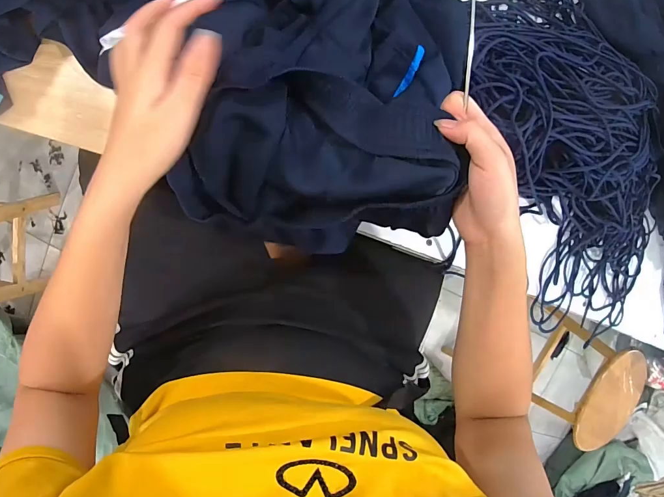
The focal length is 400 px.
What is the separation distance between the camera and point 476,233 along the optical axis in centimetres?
31.4

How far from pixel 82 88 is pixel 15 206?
27.32 inches

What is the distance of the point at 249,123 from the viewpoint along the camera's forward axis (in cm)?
32.8

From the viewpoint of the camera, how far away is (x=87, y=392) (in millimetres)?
277

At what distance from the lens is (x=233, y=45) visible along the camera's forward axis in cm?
32.2

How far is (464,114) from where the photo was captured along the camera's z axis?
0.947 feet

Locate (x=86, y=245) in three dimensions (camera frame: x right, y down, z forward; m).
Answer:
(-0.162, -0.001, 0.232)

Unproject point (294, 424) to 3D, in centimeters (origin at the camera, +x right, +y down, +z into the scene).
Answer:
(-2.0, 11.2, 24.0)

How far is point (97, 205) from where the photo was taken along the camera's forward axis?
0.229 metres

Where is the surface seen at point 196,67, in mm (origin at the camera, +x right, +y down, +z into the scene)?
(-80, -113, 220)

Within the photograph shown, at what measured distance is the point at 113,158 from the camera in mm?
225

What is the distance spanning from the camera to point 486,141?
0.268m

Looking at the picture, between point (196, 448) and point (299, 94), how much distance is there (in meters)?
0.301

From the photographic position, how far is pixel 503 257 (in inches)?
12.20
